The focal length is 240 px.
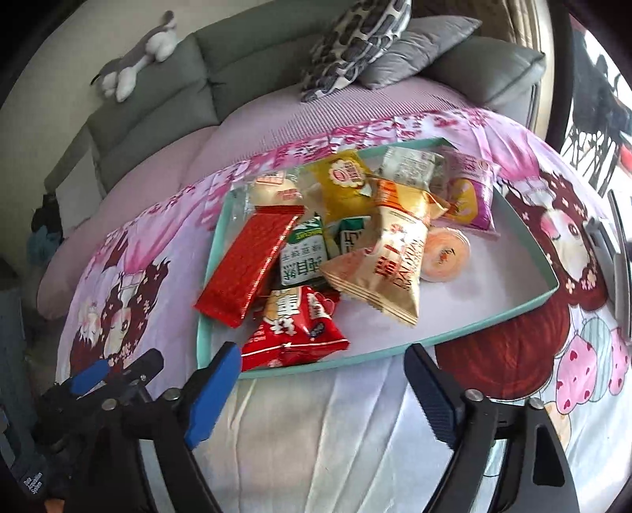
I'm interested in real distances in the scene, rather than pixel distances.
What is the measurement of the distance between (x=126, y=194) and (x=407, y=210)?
91.9cm

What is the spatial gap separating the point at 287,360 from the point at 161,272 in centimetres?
25.7

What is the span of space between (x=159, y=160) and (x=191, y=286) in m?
0.750

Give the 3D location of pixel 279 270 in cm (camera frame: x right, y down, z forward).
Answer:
(-3.4, -0.6, 19.9)

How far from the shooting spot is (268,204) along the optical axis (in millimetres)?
230

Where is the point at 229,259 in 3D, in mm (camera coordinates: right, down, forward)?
(-81, -17, 207)

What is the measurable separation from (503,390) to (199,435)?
0.184 metres

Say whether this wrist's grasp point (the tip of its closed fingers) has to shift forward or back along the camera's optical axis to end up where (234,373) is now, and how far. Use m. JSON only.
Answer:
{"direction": "back", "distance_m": 0.027}

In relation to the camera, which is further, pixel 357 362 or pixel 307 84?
pixel 307 84

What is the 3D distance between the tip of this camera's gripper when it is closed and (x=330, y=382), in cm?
5.3

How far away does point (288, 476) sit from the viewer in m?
0.131

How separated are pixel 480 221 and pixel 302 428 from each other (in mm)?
204

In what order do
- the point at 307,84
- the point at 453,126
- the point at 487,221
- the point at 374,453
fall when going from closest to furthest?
the point at 374,453
the point at 487,221
the point at 453,126
the point at 307,84

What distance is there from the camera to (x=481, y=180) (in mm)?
158

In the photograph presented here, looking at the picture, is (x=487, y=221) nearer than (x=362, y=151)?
Yes

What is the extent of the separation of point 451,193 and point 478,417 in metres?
0.173

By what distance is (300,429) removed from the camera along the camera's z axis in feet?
0.493

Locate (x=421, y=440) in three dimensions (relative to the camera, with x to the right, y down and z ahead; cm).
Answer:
(6.7, 10.8, 12.5)

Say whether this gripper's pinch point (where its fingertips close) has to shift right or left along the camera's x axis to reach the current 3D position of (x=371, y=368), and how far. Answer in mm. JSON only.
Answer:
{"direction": "right", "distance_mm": 36}

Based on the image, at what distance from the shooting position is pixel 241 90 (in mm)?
705

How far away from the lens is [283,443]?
0.146 m

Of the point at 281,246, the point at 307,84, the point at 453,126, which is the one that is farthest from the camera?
the point at 307,84

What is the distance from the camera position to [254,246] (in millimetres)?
205

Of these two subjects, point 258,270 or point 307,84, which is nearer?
point 258,270

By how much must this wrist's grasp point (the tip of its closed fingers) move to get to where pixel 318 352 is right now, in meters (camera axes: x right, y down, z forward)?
(-0.002, 0.008, 0.013)

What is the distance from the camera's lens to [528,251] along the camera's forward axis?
0.154 meters

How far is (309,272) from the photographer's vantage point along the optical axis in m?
0.189
